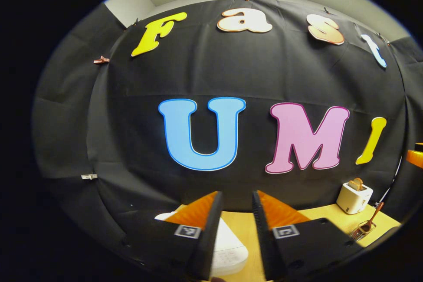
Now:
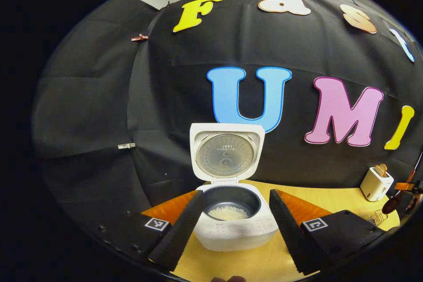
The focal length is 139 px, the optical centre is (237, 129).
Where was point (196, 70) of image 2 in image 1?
[148, 102]
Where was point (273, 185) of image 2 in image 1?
[242, 213]
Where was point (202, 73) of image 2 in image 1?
[154, 105]
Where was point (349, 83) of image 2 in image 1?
[309, 107]
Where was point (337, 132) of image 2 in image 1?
[300, 160]
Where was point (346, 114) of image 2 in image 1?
[309, 140]
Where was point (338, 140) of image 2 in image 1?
[303, 166]
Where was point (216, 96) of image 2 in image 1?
[168, 132]
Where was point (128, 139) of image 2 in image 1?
[89, 169]
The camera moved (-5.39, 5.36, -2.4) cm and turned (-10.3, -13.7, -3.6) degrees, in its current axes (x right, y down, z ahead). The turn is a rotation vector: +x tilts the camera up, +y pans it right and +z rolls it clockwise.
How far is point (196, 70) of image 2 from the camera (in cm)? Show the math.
In image 1: (148, 102)
Lens distortion: too large to triangulate
Estimated depth ~ 54.8 cm
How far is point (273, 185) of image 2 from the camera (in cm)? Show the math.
In image 1: (242, 213)
Lens distortion: too large to triangulate
Estimated depth ~ 71.0 cm
